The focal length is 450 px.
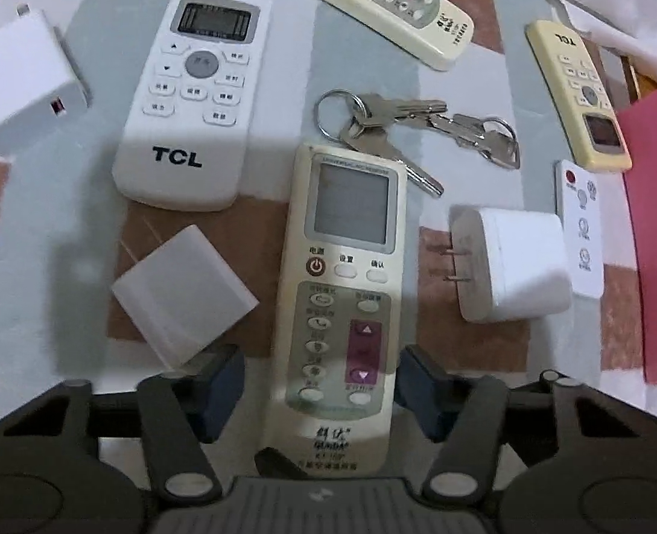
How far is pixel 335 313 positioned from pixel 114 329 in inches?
3.58

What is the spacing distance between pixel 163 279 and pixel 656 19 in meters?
0.451

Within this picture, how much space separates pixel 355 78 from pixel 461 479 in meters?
0.212

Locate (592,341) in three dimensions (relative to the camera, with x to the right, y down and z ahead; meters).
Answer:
(0.161, 0.047, 0.240)

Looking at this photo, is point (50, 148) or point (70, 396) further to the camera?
point (50, 148)

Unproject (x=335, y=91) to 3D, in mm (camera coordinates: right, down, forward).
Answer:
(4, -89, 218)

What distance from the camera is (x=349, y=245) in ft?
0.620

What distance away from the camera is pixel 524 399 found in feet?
0.299

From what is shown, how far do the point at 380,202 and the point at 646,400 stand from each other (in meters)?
0.240

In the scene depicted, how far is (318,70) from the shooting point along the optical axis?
222mm

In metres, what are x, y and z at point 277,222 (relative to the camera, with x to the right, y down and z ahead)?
(-0.022, -0.020, 0.199)

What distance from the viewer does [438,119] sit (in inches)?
9.24

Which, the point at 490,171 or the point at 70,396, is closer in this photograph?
the point at 70,396

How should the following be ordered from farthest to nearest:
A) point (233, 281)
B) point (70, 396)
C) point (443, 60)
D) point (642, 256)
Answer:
1. point (642, 256)
2. point (443, 60)
3. point (233, 281)
4. point (70, 396)

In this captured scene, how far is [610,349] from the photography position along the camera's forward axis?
243 mm

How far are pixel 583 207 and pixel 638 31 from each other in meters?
0.221

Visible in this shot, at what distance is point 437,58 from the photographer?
0.234 m

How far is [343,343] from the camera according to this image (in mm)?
180

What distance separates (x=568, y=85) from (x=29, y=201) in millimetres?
327

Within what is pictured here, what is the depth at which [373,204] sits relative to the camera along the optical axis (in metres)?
0.197

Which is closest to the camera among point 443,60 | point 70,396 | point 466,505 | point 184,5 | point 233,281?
point 466,505

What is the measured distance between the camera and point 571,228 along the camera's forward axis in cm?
24.3

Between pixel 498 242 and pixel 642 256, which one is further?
pixel 642 256
